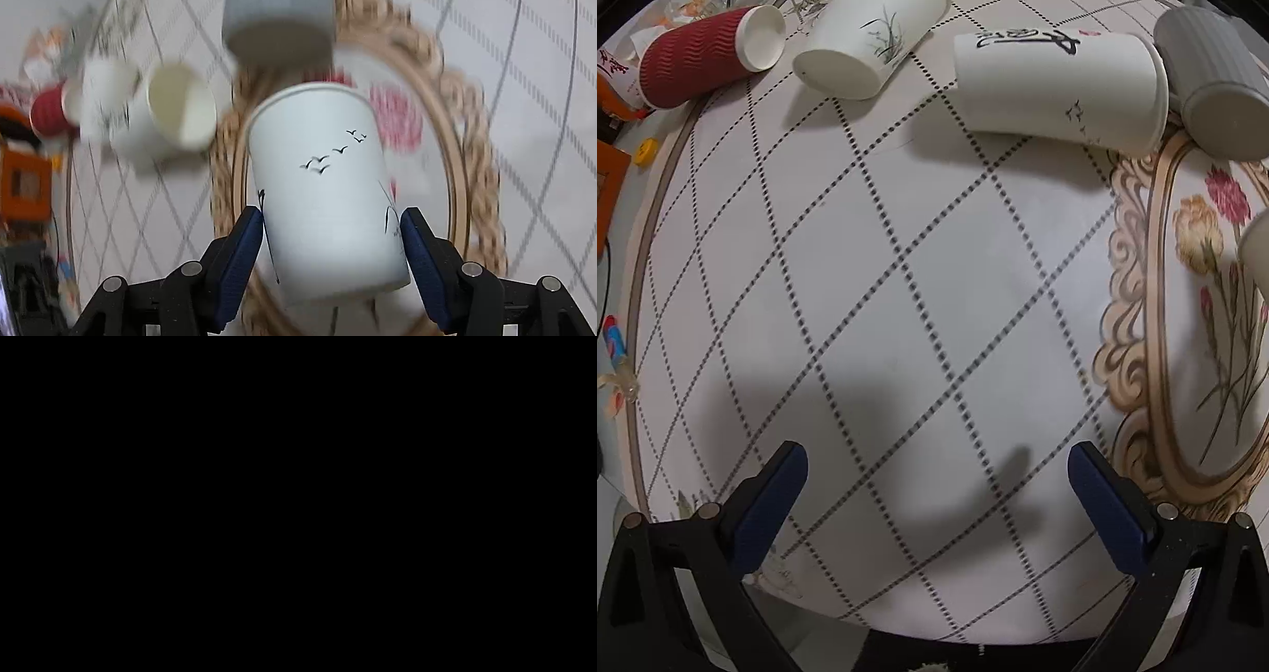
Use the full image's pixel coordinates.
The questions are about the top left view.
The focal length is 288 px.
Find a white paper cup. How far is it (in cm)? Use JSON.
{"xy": [324, 190], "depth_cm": 10.5}
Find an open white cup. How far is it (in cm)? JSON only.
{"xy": [170, 111], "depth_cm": 20.0}
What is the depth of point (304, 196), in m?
0.105
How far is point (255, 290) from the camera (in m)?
0.190
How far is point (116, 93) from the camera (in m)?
0.245
